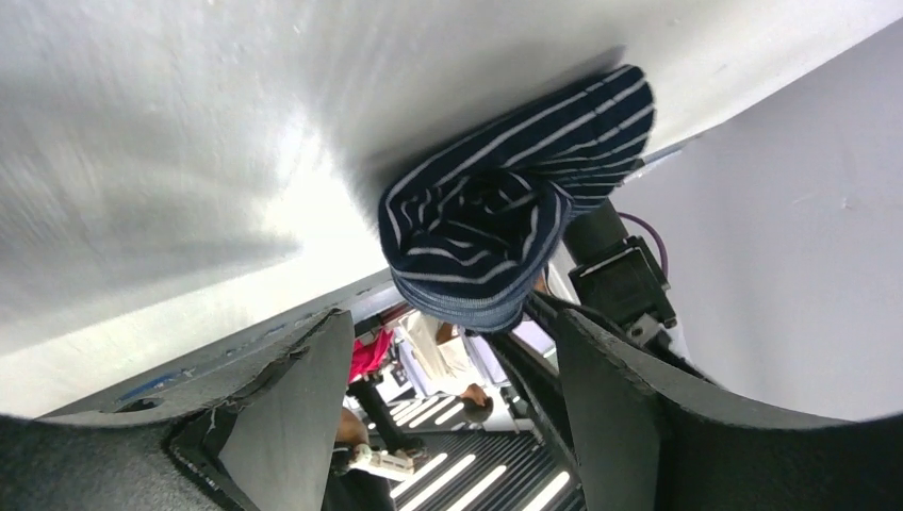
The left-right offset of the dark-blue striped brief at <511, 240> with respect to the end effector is 15 millimeters to the right.
